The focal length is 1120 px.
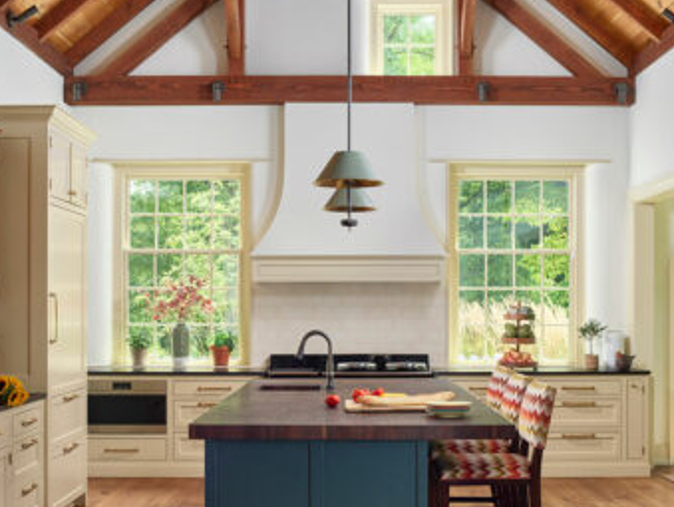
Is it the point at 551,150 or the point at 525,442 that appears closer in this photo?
the point at 525,442

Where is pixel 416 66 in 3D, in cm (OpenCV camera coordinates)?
(64, -152, 900)

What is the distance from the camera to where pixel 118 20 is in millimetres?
8751

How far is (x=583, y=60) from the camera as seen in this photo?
889 centimetres

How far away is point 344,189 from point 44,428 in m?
2.22

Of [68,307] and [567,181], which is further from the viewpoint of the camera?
[567,181]

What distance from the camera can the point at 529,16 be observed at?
347 inches

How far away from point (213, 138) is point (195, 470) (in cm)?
258

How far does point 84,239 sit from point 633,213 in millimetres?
4235

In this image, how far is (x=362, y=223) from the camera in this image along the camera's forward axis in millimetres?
8678

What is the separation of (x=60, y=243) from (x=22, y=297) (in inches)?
18.4

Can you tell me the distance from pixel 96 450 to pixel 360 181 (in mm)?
3908

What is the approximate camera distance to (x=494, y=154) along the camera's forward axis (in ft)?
29.4

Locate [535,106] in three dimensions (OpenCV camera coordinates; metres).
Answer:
(1.60, -1.19, 8.96)

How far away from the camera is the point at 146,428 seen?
8.49 metres

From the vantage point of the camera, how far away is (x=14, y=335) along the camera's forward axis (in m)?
6.45

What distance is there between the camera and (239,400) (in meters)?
5.56

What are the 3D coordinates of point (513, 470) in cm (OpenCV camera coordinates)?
(81, 99, 520)

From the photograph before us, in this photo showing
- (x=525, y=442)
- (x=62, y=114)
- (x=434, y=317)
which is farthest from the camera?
(x=434, y=317)

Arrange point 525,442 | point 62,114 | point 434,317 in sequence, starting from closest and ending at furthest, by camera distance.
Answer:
1. point 525,442
2. point 62,114
3. point 434,317

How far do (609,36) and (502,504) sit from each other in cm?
435

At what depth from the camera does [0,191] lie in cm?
648

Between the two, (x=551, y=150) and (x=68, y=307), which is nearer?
(x=68, y=307)
